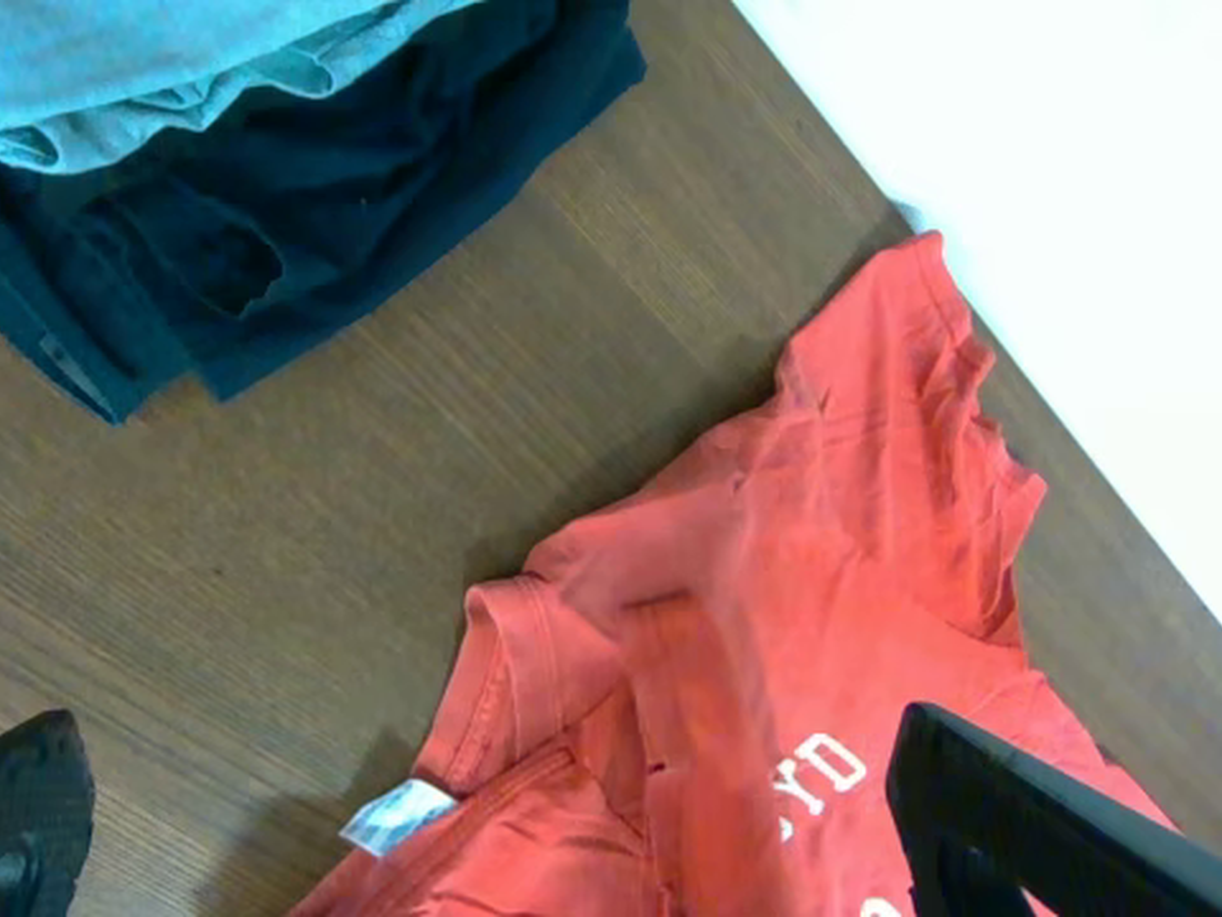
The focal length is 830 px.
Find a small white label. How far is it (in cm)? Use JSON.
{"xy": [411, 806], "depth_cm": 32.0}
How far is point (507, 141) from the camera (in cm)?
30.3
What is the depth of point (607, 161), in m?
0.36
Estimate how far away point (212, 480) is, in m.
0.30
